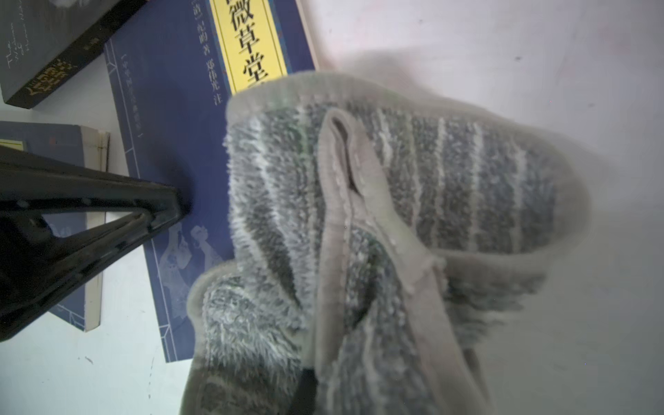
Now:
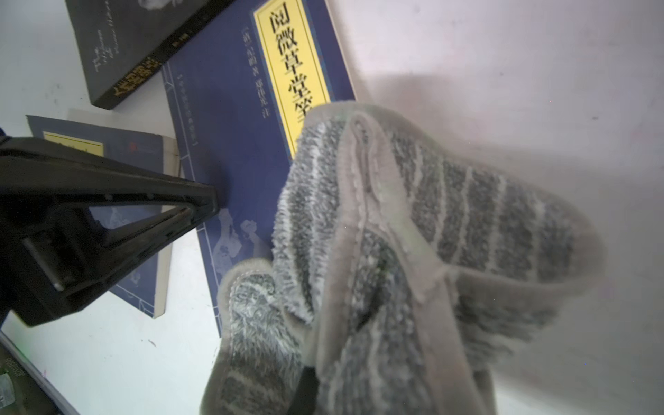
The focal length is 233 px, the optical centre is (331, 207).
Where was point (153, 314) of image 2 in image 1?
[84, 327]
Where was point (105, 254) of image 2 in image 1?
moved
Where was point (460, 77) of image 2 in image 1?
[379, 28]
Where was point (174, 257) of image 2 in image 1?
hidden
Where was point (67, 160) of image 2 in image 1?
moved
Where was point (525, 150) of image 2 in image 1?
[450, 102]
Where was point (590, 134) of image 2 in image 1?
[514, 78]
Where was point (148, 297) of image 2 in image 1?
[78, 309]
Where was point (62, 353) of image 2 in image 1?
out of view
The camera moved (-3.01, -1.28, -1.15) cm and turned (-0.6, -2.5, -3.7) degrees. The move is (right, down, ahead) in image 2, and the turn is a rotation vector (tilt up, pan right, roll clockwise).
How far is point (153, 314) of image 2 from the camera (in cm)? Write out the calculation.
Same point in image 1: (84, 327)
Lens distortion: small, but non-square pixels can throw off triangulation
Depth ≈ 18.0 cm
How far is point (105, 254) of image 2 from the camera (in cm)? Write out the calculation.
Same point in image 1: it moved, so can't triangulate
Depth ≈ 11.5 cm
